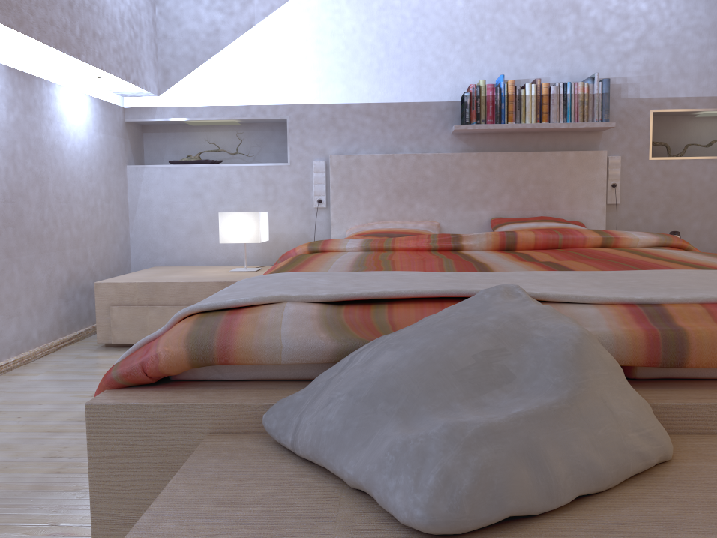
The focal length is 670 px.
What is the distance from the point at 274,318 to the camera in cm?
126

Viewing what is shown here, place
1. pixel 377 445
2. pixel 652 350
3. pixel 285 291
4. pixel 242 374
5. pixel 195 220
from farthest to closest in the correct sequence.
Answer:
pixel 195 220 > pixel 285 291 > pixel 242 374 > pixel 652 350 > pixel 377 445

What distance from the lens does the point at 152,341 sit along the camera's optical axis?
1281 millimetres

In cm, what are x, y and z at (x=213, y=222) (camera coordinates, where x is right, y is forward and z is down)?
(-91, 417, -29)

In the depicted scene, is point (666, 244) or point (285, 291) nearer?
point (285, 291)

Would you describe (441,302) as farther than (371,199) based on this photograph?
No

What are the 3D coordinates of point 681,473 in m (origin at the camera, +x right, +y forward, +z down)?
(0.46, 0.94, 0.29)

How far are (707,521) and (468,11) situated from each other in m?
3.67

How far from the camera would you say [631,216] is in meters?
4.03

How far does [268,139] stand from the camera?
4.40 m

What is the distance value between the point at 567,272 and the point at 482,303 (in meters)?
0.66

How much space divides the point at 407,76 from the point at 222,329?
3.11 metres

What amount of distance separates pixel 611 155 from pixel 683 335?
3091 millimetres

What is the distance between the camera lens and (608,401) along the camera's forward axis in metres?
0.95

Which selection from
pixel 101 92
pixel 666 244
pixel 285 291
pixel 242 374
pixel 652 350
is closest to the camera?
pixel 652 350

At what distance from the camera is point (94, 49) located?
127 inches

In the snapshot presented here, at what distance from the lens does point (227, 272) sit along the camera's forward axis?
3.71 m

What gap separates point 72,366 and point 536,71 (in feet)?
9.90

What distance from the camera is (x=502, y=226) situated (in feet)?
12.6

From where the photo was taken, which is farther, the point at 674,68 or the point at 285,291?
the point at 674,68

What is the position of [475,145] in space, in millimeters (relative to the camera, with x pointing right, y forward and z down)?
(711, 4041, -755)

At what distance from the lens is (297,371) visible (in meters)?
1.26

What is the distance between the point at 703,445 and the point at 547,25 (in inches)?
135
